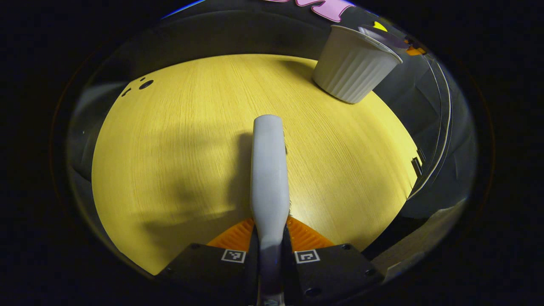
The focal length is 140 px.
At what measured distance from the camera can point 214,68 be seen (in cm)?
31.5

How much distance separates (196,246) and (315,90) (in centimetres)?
46.6

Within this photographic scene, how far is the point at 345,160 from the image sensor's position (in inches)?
10.16

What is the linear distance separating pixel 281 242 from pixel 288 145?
0.597 ft

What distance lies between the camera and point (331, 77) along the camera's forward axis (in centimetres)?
31.6

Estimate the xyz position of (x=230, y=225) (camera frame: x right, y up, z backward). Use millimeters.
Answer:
(-57, -110, -161)

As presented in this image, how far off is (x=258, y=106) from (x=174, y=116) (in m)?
0.182

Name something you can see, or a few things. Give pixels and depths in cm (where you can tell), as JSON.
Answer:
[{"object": "pale grey small broom", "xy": [269, 170]}, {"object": "yellow wooden desktop", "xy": [170, 140], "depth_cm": 19.3}, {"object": "white ribbed garbage bin", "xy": [355, 63]}]

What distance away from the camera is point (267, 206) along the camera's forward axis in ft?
0.378

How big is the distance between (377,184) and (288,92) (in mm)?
349

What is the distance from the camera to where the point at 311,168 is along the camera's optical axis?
23.2 centimetres

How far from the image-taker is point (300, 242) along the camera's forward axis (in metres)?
0.093

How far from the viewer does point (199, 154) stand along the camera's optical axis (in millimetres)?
196

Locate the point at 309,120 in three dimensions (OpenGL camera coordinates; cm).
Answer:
(8.5, 8.9, -28.6)

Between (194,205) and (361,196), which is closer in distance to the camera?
(194,205)

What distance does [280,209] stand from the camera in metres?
0.116

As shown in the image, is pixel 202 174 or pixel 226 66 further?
pixel 226 66

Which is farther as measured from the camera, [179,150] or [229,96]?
[229,96]
